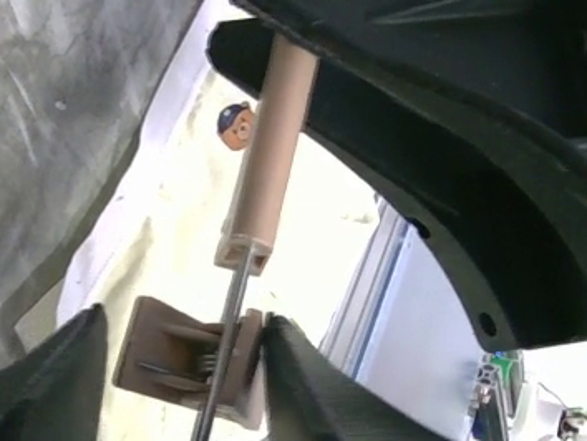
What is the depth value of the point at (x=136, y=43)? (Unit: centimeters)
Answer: 24.2 cm
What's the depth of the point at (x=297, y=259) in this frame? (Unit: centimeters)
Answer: 37.3 cm
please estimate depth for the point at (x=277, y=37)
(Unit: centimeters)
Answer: 15.7 cm
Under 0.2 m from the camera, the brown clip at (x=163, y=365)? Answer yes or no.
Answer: Yes
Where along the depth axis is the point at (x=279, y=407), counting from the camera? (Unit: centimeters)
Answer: 9.5 cm
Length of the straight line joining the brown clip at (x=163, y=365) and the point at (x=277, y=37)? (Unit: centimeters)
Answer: 8.1 cm
